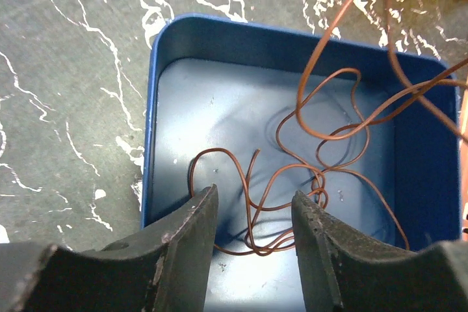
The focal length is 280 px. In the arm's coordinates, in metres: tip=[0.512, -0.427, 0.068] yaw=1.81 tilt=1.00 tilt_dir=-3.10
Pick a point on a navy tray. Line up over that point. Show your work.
Navy tray: pixel (228, 65)
Where the gripper would land: (234, 190)
Gap right in the image ~ -0.006 m
Gap up in the image ~ 0.086 m
Image right, in the arm's axes = (cos(yaw), sin(yaw)) = (cos(1.81), sin(1.81)) = (-0.237, 0.972)
Image up, in the arm's axes = (-sin(yaw), cos(yaw)) = (-0.972, -0.237)
Move = gap right * image right + gap up * image up = -0.006 * (-0.237, 0.972) + 0.086 * (-0.972, -0.237) = (-0.082, -0.026) m
Goal = tip + move = (0.512, -0.427) + (-0.082, -0.026) = (0.430, -0.453) m
Distance to move = sqrt((-0.082)**2 + (-0.026)**2) = 0.086 m
Lined up before the move (within 0.02 m)? 0.086 >= 0.02, so no
